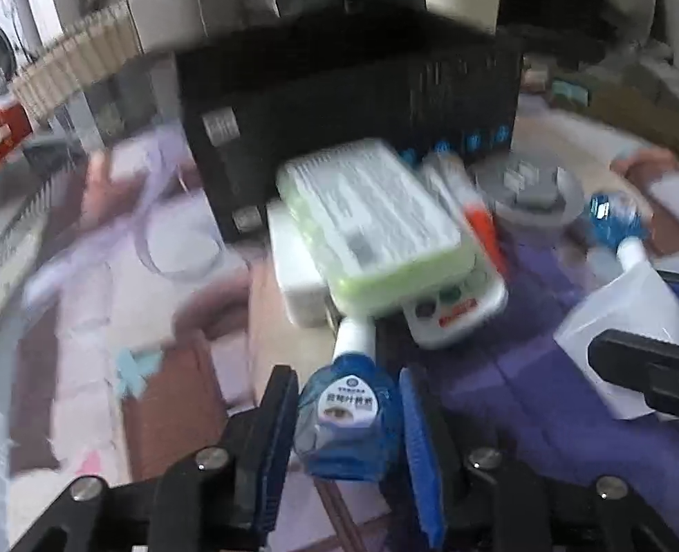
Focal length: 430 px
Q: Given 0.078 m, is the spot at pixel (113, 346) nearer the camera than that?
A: Nope
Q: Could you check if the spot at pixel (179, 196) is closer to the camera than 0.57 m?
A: Yep
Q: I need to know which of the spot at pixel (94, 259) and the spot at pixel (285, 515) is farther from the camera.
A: spot at pixel (94, 259)
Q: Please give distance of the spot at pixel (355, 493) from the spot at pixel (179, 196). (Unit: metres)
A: 0.195
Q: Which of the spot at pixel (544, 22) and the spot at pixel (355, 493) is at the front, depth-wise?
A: spot at pixel (355, 493)
